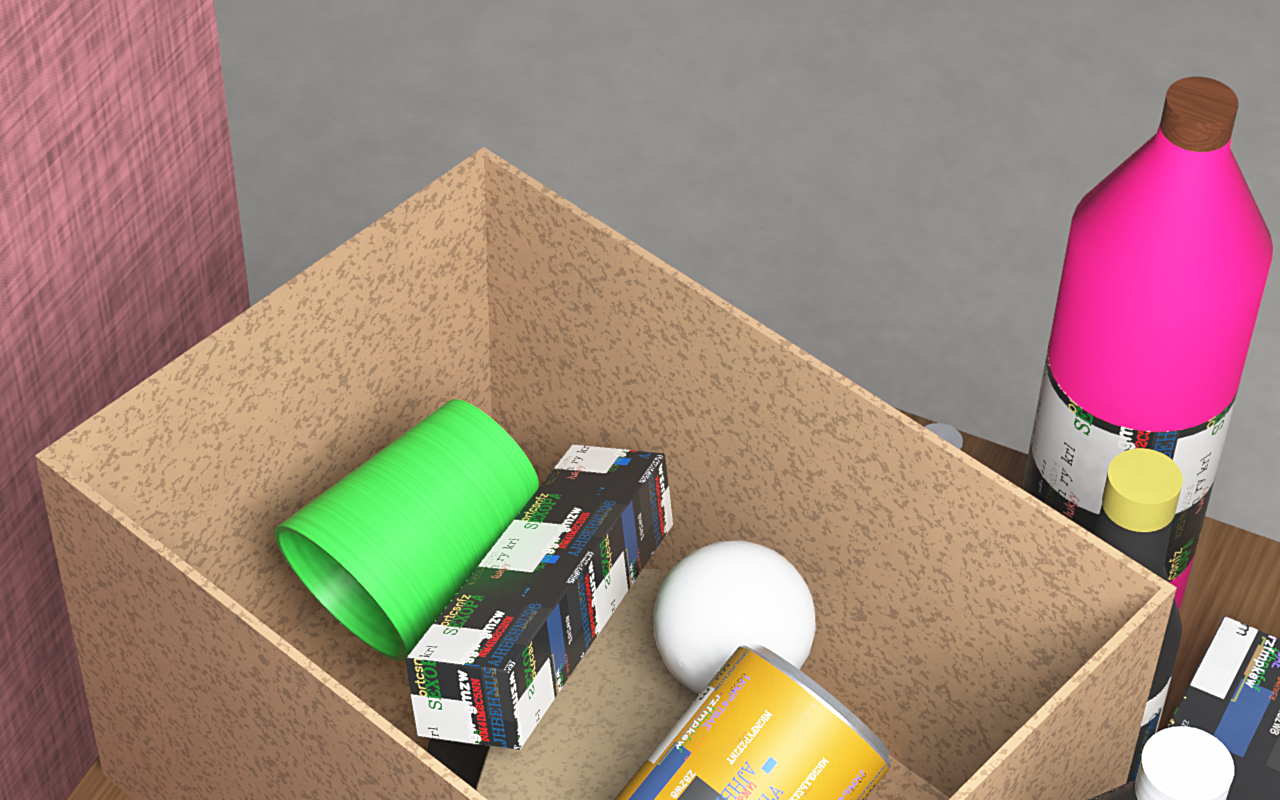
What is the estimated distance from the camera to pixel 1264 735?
1200mm

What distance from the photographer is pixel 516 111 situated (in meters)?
2.596

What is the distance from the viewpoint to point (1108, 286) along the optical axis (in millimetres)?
1161

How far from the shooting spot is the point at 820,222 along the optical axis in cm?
249.7

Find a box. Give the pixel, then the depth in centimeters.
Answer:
(539, 598), 111.5 centimeters

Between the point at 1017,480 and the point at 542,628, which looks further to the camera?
the point at 1017,480

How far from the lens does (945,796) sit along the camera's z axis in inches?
49.40

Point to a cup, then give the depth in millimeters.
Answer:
(409, 526), 1143 millimeters

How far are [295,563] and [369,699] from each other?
0.122 meters

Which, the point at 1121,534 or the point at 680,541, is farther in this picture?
the point at 680,541

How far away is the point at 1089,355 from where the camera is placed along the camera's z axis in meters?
1.195

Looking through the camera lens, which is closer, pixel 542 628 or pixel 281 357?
pixel 542 628

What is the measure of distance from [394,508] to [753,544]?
155 mm

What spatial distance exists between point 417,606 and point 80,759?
1.826 ft

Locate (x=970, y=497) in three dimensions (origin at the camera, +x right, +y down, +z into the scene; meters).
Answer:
(0.136, 0.040, 1.116)

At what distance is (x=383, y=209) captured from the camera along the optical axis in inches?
98.32

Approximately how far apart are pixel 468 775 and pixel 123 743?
6.12 inches

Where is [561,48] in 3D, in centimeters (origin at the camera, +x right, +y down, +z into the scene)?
(-7.7, -34.6, 266.2)

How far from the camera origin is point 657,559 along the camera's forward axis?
1320mm
